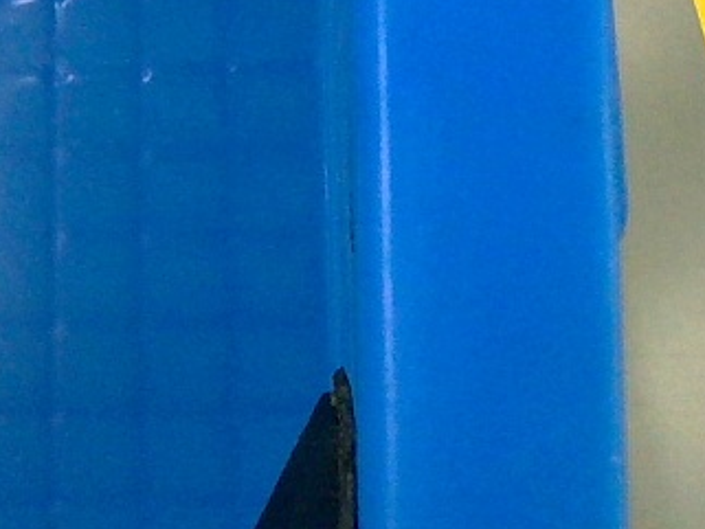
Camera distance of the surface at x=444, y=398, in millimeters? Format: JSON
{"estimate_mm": 63}
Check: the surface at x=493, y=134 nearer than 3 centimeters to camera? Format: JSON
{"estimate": false}
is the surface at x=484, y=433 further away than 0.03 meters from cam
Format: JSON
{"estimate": true}
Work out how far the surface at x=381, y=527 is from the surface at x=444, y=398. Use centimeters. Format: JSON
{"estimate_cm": 1.0}
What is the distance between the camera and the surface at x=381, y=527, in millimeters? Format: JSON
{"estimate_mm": 63}
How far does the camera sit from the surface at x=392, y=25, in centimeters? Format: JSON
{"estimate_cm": 6.3}
